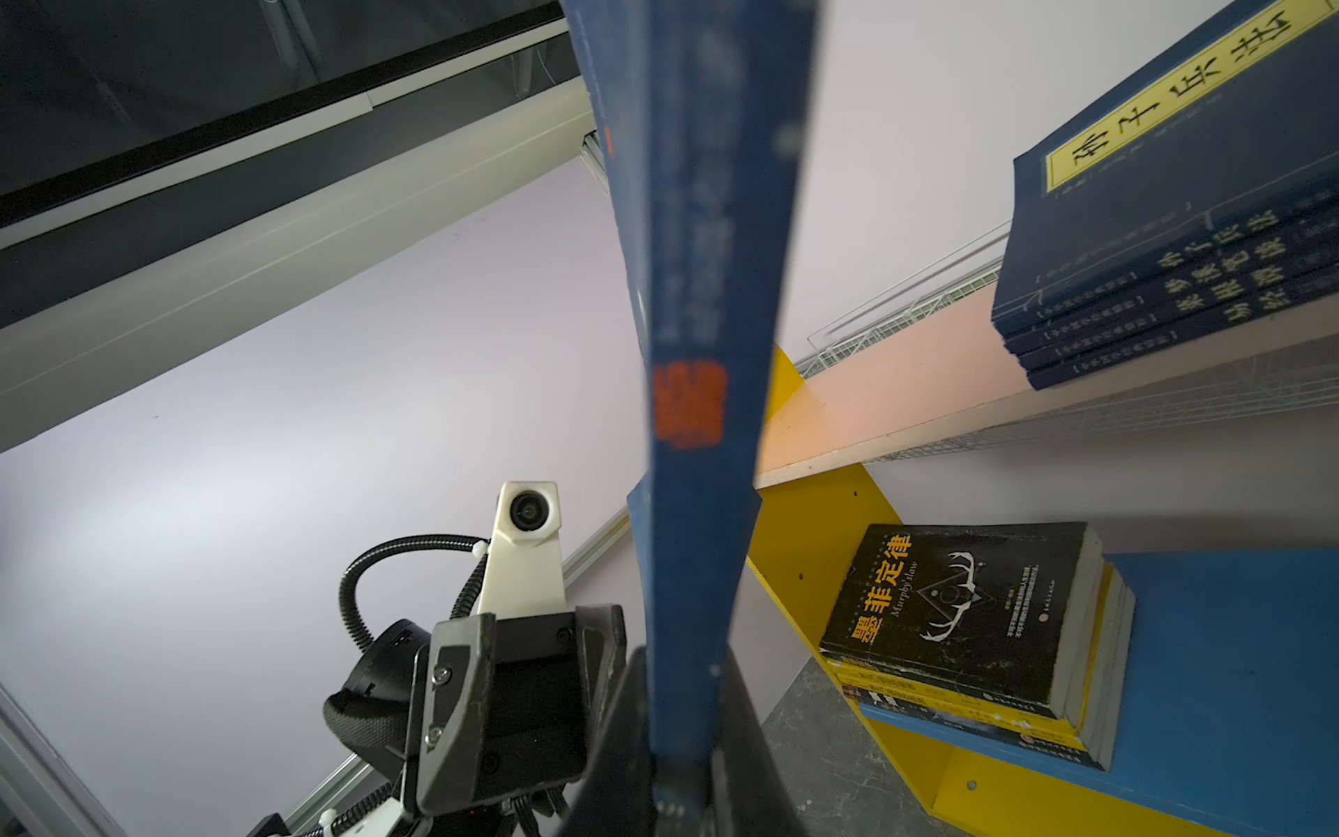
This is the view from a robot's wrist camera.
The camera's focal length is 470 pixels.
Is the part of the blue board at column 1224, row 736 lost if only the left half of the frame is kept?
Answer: yes
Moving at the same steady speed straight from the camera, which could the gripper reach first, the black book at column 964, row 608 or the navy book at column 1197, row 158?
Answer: the navy book
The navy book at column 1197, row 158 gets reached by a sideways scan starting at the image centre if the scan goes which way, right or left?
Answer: right
